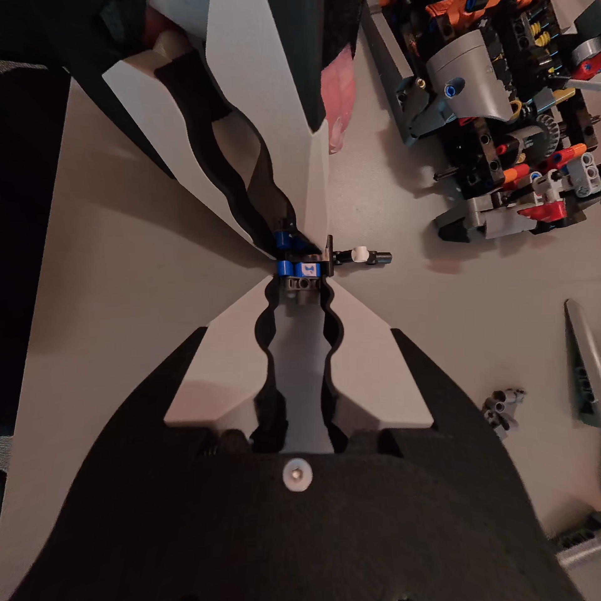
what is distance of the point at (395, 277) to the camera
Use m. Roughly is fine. Roughly 0.17 m from the viewpoint.
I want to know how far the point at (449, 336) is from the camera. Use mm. 171 mm, roughly.
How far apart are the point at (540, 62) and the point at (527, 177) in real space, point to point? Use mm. Just about 57 mm.
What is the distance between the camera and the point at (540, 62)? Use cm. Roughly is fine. Depth: 13 cm.
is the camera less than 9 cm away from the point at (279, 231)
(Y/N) N
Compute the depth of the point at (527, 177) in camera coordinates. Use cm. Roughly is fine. The point at (527, 177) sits about 14 cm away.
